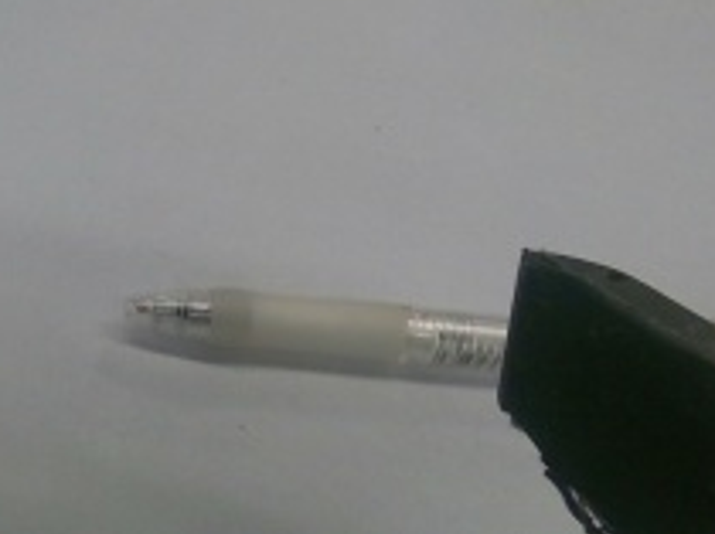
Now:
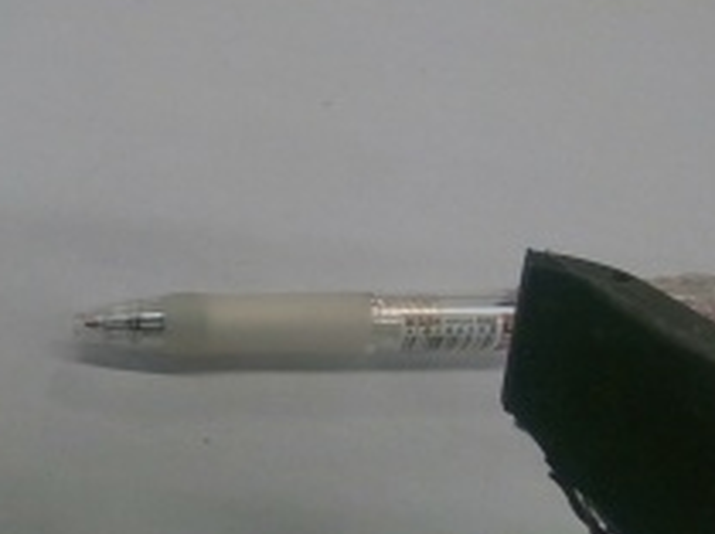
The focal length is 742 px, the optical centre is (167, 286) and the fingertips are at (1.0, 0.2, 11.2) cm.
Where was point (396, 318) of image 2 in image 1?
[430, 331]
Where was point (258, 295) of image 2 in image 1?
[301, 298]
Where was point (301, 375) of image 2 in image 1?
[335, 378]
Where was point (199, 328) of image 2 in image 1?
[243, 322]
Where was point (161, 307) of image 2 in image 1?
[210, 299]
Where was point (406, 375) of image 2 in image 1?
[436, 387]
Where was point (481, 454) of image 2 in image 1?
[502, 465]
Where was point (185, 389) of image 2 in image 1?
[225, 379]
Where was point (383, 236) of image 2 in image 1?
[421, 256]
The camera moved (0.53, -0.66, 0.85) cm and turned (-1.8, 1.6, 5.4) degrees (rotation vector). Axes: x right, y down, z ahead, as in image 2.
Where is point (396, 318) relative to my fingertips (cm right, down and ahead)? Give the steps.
Match in image 1: (430, 331)
Lens distortion: small
Corrected for the turn = (430, 331) rotated by (1.8, -1.6, -5.4) degrees = (409, 284)
Shift in y = 284 - 318 = -34 px
Pixels from centre = 284 - 286 = -2 px
Depth = (focal length * move down - pixels from centre * move ahead) / shift = (742 * (-0.66) - (-2) * 0.85) / (-34) = (-489.72 - (-1.7)) / (-34) = -488.02 / (-34) = 14.4 cm
Right of the camera = (x - centre x) * depth / focal length = (396 - 167) * 14.4 / 742 = 4.4 cm
Down from the camera = (y - centre y) * depth / focal length = (318 - 286) * 14.4 / 742 = 0.6 cm
From the fingertips = (right, down, depth) - fingertips = (4.4, 0.6, 14.4) - (1.0, 0.2, 11.2) = (3.4, 0.4, 3.2) cm
Would the fingertips close on that exact spot? no
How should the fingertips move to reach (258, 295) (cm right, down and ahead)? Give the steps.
Match in image 1: (301, 298)
Lens distortion: small
Corrected for the turn = (301, 298) rotated by (1.8, -1.6, -5.4) degrees = (279, 263)
Shift in y = 263 - 295 = -32 px
Pixels from centre = 263 - 286 = -23 px
Depth = (focal length * move down - pixels from centre * move ahead) / shift = (742 * (-0.66) - (-23) * 0.85) / (-32) = (-489.72 - (-19.55)) / (-32) = -470.17 / (-32) = 14.7 cm
Right of the camera = (x - centre x) * depth / focal length = (258 - 167) * 14.7 / 742 = 1.8 cm
Down from the camera = (y - centre y) * depth / focal length = (295 - 286) * 14.7 / 742 = 0.2 cm
From the fingertips = (right, down, depth) - fingertips = (1.8, 0.2, 14.7) - (1.0, 0.2, 11.2) = (0.8, 0.0, 3.5) cm
Would the fingertips close on that exact spot? no
